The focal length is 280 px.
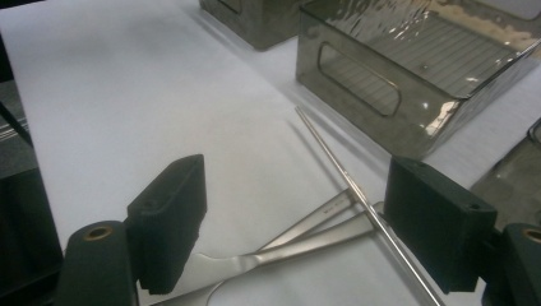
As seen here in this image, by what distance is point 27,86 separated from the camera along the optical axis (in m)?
0.291

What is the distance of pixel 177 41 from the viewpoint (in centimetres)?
34.3

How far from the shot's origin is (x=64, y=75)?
30.2 cm

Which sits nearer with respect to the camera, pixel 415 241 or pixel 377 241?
pixel 415 241

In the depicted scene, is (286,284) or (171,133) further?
(171,133)

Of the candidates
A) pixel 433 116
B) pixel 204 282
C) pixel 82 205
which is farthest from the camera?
pixel 82 205

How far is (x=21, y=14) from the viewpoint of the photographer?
0.381 metres

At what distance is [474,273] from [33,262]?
30.8 centimetres

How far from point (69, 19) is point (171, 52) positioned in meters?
0.174

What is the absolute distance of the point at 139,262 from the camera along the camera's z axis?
6.7 centimetres

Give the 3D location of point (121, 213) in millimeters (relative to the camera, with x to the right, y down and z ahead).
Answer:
(-109, 44, 203)

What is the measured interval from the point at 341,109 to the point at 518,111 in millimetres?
179

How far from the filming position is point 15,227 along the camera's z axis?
0.835 ft

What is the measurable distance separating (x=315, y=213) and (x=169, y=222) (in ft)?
0.485

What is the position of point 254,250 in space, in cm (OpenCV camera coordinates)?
(-1.0, 6.6, 18.7)

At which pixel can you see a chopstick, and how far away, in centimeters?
[357,191], 20.8 centimeters

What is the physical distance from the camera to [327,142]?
24.6 cm

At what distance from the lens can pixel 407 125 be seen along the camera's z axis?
20.4 cm
